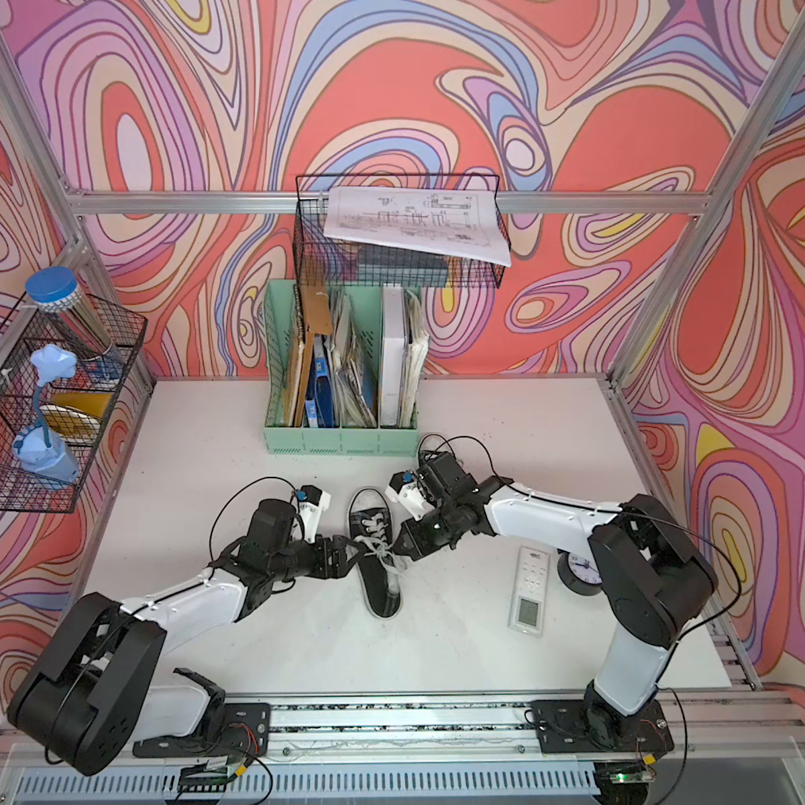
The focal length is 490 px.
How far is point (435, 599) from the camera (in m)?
0.882
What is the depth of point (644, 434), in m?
1.171
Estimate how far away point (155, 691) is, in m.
0.541
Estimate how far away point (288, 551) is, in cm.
74.1
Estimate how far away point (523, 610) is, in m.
0.852
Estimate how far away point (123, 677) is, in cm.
42.9
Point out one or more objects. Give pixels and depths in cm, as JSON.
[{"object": "white remote control", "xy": [527, 601], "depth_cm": 85.8}, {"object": "white book in organizer", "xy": [388, 416], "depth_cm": 110.0}, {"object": "green perforated file organizer", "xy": [279, 439], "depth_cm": 104.0}]
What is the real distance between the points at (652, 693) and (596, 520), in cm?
30.5
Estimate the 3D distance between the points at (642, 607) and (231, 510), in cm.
56.9
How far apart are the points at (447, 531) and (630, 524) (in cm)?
30.2
